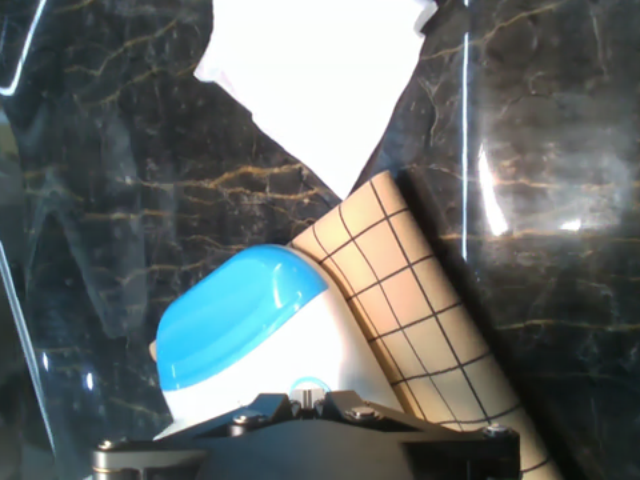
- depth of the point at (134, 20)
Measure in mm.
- 373 millimeters.
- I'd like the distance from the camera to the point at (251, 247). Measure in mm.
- 321 millimeters.
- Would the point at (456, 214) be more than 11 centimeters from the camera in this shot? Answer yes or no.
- Yes.
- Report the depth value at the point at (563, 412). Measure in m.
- 0.251 meters.
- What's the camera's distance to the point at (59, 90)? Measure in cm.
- 43.5 centimeters.
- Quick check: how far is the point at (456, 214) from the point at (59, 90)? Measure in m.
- 0.317 meters.
